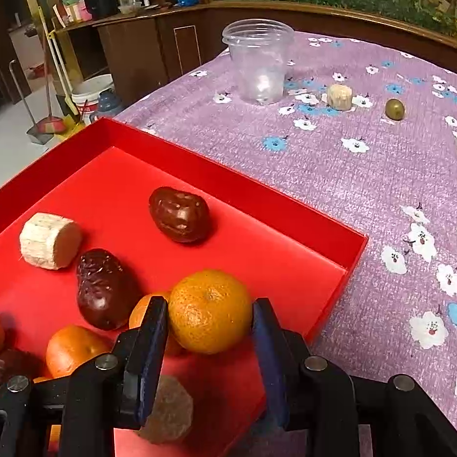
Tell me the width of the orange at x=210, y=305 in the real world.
Roughly 3.2 cm.
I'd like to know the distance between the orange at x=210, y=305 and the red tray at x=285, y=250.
I get 8.5 cm.
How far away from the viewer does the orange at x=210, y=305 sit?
The orange at x=210, y=305 sits about 11.0 cm away.
